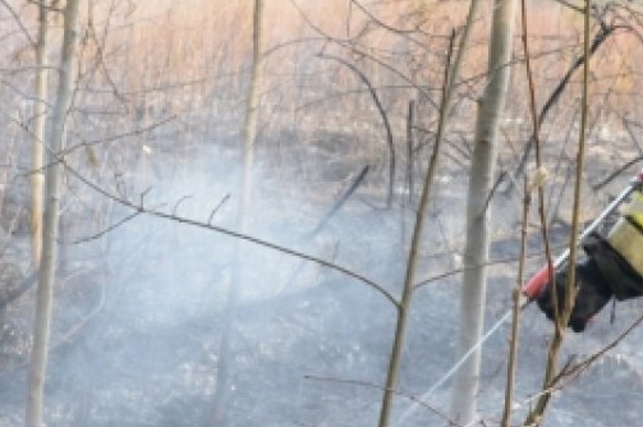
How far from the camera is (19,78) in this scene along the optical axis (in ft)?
31.9

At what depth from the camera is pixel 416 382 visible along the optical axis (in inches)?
251

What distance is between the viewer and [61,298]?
21.5 feet

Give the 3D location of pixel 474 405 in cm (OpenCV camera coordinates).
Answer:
(61, 77, 438)

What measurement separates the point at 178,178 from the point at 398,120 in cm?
388

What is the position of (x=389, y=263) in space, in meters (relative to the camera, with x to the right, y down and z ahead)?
(0.45, 0.34, 7.40)

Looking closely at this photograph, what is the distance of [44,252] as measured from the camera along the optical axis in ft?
13.6

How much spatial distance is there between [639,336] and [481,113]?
3.60m

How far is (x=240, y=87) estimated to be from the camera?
1057cm

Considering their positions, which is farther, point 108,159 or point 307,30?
point 307,30

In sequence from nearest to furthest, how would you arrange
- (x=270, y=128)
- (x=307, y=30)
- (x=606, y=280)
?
(x=606, y=280) < (x=270, y=128) < (x=307, y=30)

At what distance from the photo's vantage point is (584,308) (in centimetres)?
311

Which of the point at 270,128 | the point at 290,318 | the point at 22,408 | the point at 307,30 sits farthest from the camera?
the point at 307,30

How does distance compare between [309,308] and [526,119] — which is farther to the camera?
[526,119]

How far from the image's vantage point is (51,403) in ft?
18.5

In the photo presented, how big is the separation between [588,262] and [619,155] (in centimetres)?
803

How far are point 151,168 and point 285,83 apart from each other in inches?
136

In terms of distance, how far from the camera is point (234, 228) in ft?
22.6

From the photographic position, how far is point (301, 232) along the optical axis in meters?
7.70

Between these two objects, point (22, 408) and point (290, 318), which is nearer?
point (22, 408)

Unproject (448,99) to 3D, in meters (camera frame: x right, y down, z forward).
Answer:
(0.26, -0.24, 2.36)

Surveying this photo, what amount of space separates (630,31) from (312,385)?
291cm

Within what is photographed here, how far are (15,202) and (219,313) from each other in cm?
231
